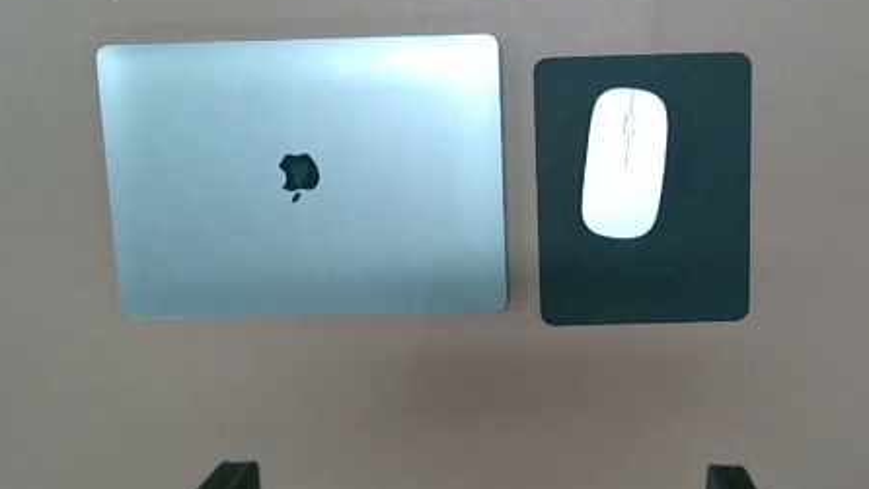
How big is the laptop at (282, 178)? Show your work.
True span: about 30.1 cm
Edge pixels: (109, 184), (500, 172)
Span in the image = sqrt((500 - 109)^2 + (184 - 172)^2) = 391 px
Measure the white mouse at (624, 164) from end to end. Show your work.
True span: about 11.5 cm
Edge pixels: (616, 239), (634, 88)
Span in the image = sqrt((634 - 616)^2 + (239 - 88)^2) = 152 px
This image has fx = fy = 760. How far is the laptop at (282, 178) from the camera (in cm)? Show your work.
Distance = focal length * true span / span in the image = 760 * 30.1 / 391 = 58.5 cm
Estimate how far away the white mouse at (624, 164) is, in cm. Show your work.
Distance = focal length * true span / span in the image = 760 * 11.5 / 152 = 57.5 cm
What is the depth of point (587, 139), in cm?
57.2
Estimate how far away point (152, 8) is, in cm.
56.5
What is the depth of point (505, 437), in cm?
60.6
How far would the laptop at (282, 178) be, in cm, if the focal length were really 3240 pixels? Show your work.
Distance = focal length * true span / span in the image = 3240 * 30.1 / 391 = 249.4 cm
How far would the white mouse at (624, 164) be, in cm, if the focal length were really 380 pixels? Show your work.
Distance = focal length * true span / span in the image = 380 * 11.5 / 152 = 28.8 cm
